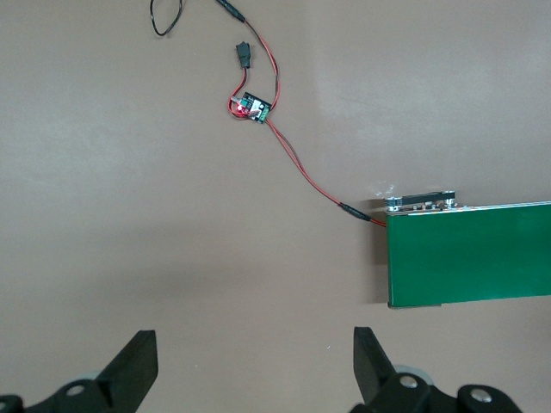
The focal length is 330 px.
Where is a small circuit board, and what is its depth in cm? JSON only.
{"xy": [255, 107], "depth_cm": 54.6}
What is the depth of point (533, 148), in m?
0.559
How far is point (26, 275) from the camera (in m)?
0.602
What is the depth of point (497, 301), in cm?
59.9
